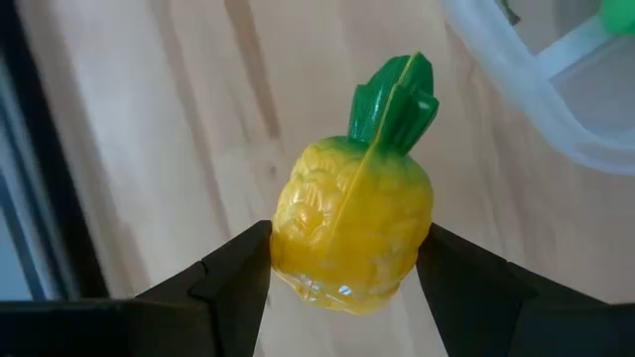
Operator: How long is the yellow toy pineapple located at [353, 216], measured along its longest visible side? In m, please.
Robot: 0.078 m
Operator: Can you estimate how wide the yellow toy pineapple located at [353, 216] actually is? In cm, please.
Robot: 3.9 cm
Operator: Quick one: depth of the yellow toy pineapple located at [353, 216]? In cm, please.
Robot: 8.3 cm
